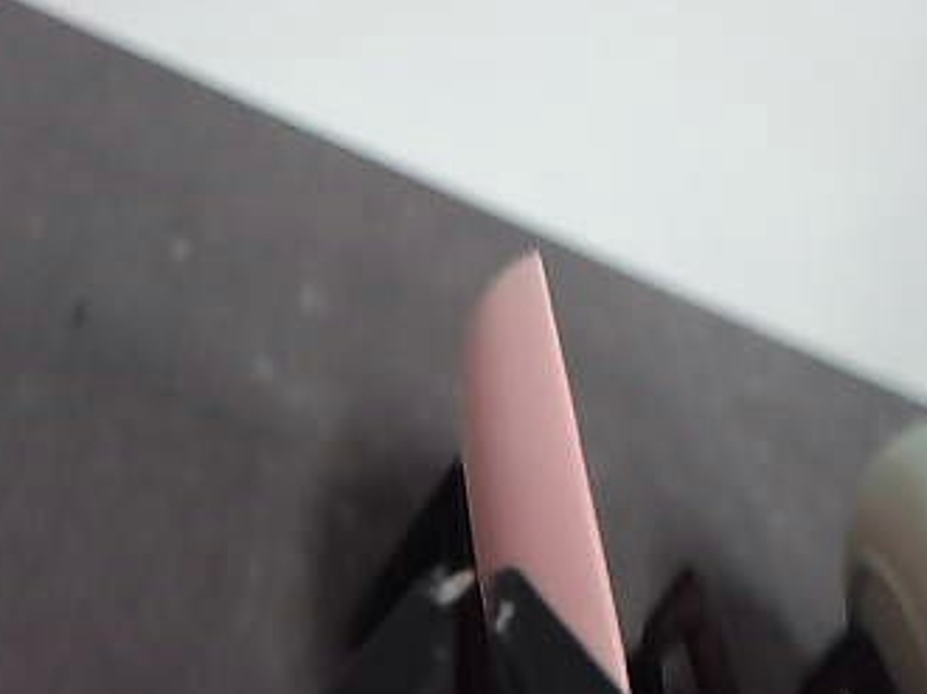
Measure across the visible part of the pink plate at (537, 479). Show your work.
True size ≈ 2.9 cm
Edges: (467, 497), (588, 472)
Size in the image = √((588 − 467)² + (497 − 472)²) = 124 px
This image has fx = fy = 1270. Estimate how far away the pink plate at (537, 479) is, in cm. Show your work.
Distance = focal length × true size / size in the image = 1270 × 2.9 / 124 = 29.7 cm
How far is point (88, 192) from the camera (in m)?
0.57
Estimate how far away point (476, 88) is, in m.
0.73
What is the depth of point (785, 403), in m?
0.76
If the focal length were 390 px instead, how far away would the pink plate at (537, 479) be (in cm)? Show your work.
Distance = focal length × true size / size in the image = 390 × 2.9 / 124 = 9.1 cm
